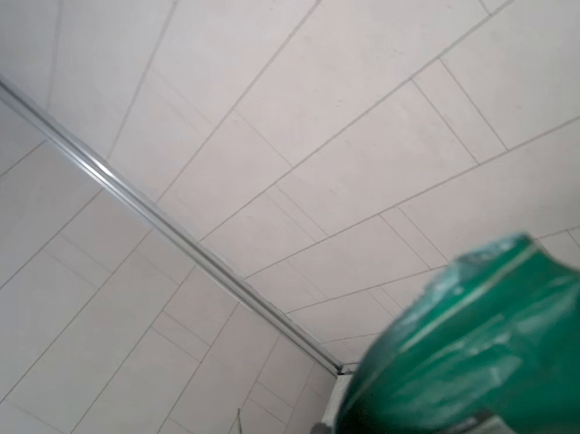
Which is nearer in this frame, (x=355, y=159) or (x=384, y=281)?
(x=355, y=159)

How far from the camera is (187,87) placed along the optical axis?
59.6 centimetres

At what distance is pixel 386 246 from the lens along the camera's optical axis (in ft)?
2.054

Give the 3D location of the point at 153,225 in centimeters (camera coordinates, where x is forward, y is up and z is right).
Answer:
(90.0, -1.9, -29.0)

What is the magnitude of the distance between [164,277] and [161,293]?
32mm

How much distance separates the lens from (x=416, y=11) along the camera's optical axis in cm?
36.9

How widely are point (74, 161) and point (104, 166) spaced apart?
0.178ft

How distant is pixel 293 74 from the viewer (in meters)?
0.490

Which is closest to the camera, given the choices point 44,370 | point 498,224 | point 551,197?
point 551,197

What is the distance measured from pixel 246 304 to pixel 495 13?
30.69 inches

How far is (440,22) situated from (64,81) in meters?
0.644

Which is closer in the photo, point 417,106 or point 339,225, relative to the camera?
point 417,106

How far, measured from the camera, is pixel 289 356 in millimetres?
981

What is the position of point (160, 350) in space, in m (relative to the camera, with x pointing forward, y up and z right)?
(0.848, -0.258, -0.259)

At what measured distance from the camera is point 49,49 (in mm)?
686

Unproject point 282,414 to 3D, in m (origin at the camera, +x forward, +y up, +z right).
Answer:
(0.935, -0.437, -0.010)

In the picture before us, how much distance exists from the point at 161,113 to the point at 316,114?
0.287 metres

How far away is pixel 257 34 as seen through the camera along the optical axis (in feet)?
1.558

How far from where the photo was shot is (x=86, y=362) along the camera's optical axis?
0.780 meters

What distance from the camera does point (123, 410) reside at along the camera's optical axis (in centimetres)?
78.6

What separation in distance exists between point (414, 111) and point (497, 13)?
12.9 centimetres

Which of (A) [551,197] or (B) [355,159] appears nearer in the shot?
(A) [551,197]

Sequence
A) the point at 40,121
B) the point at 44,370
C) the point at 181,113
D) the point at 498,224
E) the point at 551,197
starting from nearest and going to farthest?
the point at 551,197
the point at 498,224
the point at 181,113
the point at 44,370
the point at 40,121
